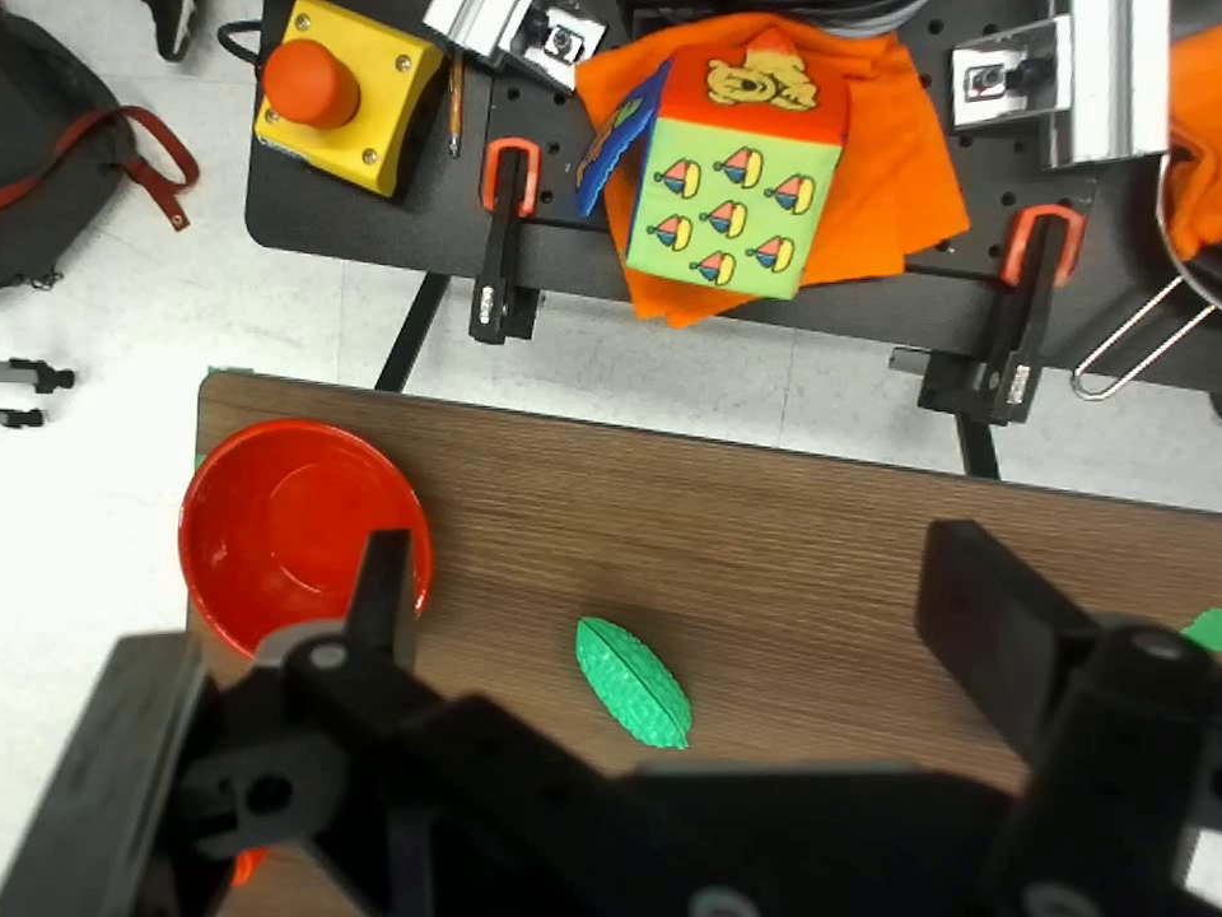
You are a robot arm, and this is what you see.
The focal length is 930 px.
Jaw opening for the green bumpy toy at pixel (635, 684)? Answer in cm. It measures about 4.4 cm.
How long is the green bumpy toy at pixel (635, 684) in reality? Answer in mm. It comes to about 99 mm.
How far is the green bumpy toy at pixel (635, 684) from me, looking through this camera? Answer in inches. Maybe 21.5 in.
